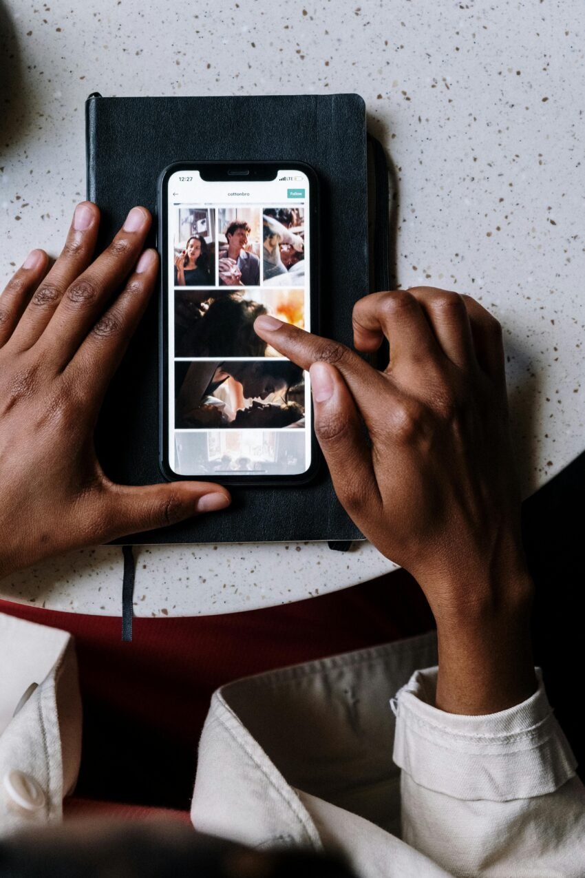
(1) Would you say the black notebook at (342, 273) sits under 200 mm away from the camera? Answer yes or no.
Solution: No.
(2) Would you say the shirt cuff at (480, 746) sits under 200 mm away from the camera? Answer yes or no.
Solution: No.
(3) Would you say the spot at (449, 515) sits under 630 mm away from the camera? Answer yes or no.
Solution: Yes.
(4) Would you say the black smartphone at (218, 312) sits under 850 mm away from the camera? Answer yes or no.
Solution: Yes.
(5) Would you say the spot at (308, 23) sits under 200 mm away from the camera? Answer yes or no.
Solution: No.
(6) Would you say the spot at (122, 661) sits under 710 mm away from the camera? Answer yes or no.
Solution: Yes.
